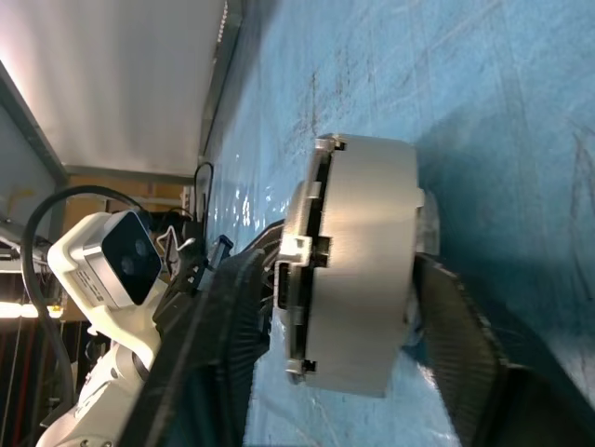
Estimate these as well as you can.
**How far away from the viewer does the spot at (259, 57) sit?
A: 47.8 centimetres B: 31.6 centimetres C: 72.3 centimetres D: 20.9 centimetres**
A

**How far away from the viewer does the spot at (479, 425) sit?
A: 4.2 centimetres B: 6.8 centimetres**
B

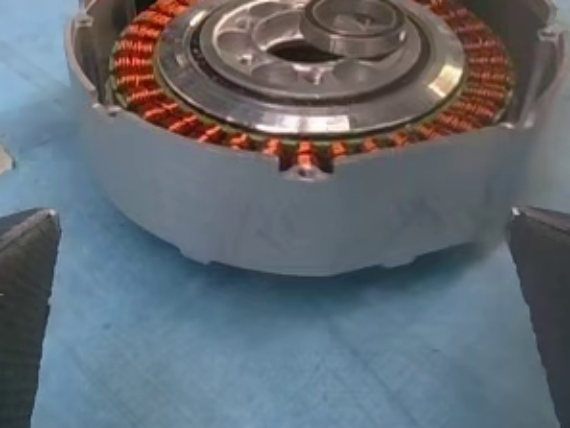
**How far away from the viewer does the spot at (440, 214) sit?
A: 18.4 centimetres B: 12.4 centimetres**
B

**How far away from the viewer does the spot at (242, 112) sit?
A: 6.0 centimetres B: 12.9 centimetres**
B

